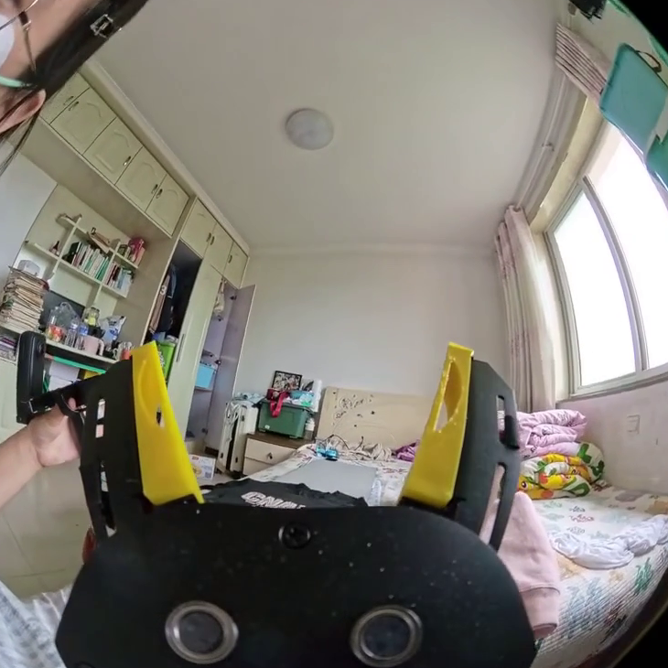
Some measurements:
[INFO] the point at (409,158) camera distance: 6.5 ft
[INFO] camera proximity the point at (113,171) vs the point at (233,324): the point at (113,171)
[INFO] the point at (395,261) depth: 10.2 ft
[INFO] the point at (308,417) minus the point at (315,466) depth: 3.2 ft
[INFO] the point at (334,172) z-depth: 7.2 ft
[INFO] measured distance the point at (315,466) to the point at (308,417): 3.2 ft
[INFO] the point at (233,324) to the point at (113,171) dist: 7.3 ft
